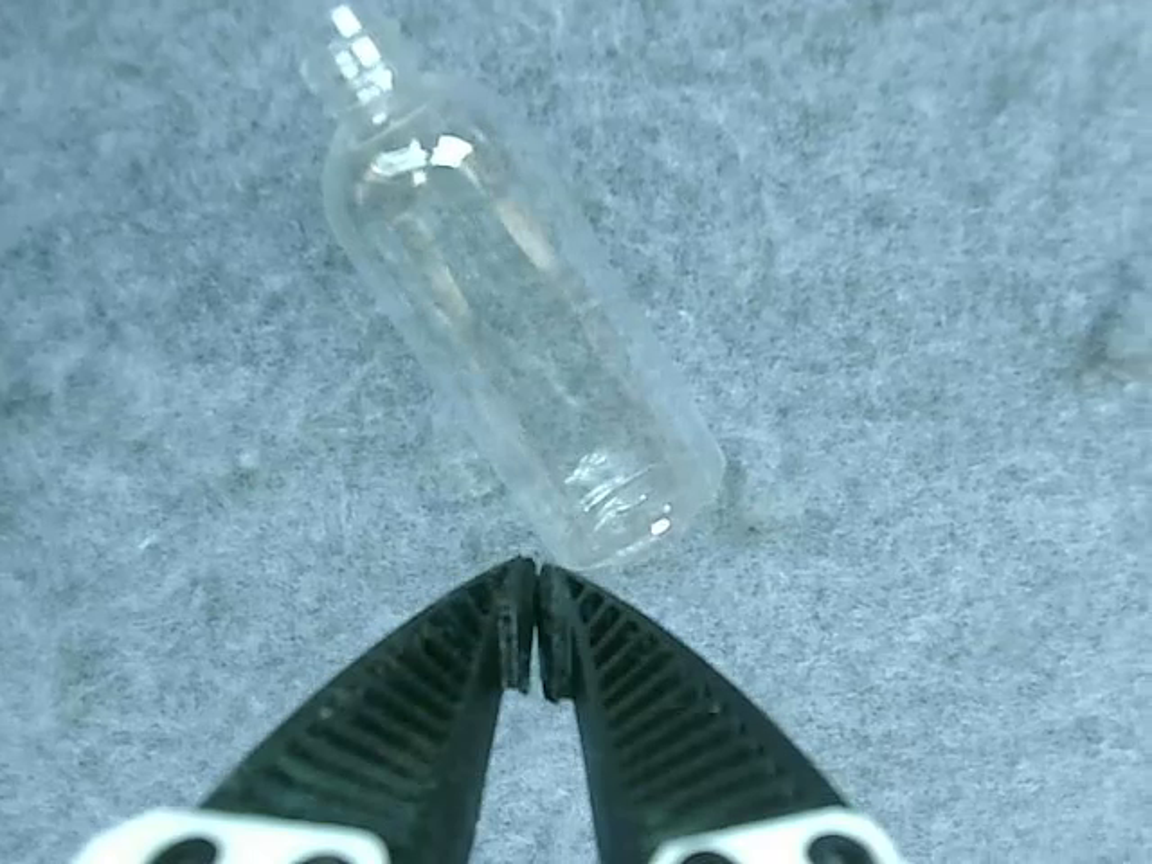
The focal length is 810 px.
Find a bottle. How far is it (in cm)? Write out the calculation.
Pixel: (450, 211)
Edges: (405, 338), (583, 218)
Apparent span = sqrt((583 - 405)^2 + (338 - 218)^2) = 215 px
Actual span: about 4.8 cm
Distance = focal length * actual span / apparent span = 810 * 4.8 / 215 = 18.1 cm
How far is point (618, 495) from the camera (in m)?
0.19
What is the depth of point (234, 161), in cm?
17.1
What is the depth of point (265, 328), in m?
0.18
